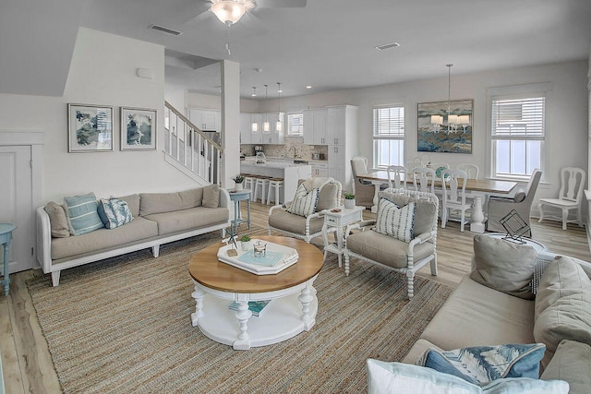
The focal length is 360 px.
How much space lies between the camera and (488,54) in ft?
18.3

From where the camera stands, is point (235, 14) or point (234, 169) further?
point (234, 169)

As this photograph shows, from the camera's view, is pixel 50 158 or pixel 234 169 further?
pixel 234 169

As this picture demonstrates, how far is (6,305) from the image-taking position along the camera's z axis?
10.6 ft

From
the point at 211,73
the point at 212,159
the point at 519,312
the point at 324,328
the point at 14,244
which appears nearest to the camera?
the point at 519,312

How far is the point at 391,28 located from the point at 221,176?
344cm

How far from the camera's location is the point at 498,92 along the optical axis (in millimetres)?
6809

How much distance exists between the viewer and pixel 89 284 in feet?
12.1

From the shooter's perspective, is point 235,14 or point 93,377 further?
point 235,14

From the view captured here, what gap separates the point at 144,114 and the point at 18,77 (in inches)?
59.3

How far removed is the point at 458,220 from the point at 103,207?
18.6 ft

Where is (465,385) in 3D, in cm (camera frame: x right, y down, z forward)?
(49, 54, 102)

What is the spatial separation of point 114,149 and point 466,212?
6010 mm

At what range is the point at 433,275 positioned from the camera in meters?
3.89

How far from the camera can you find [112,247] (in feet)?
13.2

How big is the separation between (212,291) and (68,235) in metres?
2.19

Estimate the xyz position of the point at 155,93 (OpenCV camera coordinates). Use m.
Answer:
(-2.00, -1.48, 5.07)

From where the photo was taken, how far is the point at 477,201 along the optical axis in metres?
5.70

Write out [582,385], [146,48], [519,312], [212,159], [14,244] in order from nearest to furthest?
[582,385] → [519,312] → [14,244] → [146,48] → [212,159]

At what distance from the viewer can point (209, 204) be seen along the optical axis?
5324mm

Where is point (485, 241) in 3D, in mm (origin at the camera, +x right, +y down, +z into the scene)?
(1381, 323, 2584)

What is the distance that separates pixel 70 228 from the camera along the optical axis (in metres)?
3.83

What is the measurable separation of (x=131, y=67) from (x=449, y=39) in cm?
429
